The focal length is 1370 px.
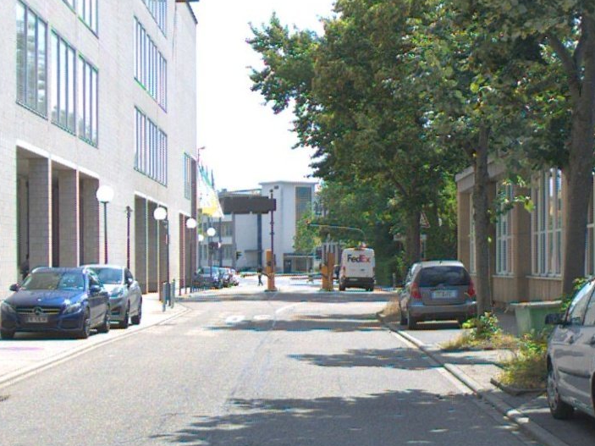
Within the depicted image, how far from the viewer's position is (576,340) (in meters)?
12.6

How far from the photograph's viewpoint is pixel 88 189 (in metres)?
55.4

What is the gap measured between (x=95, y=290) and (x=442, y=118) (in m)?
8.67

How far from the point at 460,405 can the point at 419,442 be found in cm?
333

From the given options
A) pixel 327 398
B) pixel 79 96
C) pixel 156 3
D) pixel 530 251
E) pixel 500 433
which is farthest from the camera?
pixel 156 3

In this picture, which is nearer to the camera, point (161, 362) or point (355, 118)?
point (161, 362)

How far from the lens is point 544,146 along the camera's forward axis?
695 inches

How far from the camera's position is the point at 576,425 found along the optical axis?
42.9 feet

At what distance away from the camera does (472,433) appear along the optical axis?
511 inches

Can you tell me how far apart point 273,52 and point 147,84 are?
7.38m

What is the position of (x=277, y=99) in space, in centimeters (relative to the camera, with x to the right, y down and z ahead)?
(-106, -631, 7340)

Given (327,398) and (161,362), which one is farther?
(161,362)

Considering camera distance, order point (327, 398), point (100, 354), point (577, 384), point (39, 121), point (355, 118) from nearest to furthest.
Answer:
1. point (577, 384)
2. point (327, 398)
3. point (100, 354)
4. point (355, 118)
5. point (39, 121)

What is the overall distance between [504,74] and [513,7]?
6.40ft

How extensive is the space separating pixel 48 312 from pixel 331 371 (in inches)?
409

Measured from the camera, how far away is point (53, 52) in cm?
4540

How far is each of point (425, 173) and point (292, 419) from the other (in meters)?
25.8

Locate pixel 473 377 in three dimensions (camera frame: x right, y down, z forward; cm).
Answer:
(243, 204, 1877)

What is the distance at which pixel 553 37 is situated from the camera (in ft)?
57.2

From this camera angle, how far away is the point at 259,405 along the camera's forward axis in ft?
50.6

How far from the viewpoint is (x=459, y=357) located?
2273cm

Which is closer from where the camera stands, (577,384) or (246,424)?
(577,384)

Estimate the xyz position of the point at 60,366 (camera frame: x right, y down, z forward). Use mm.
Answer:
(-3796, 2205, 22028)
